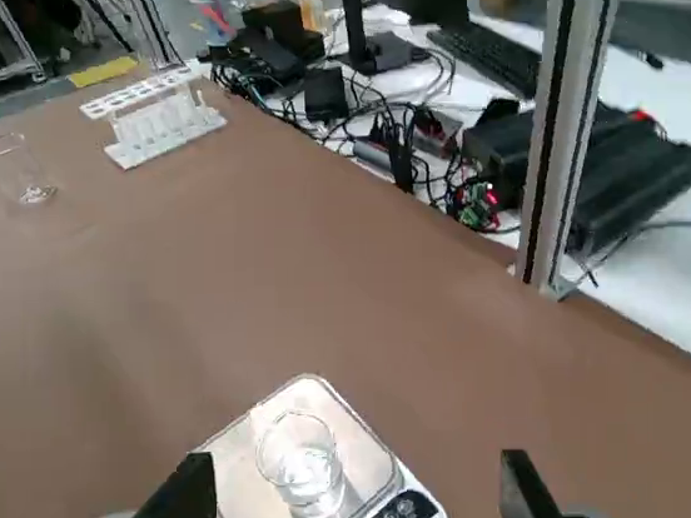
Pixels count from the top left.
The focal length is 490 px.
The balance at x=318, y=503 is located 0.271 m from the end effector's fingertips.
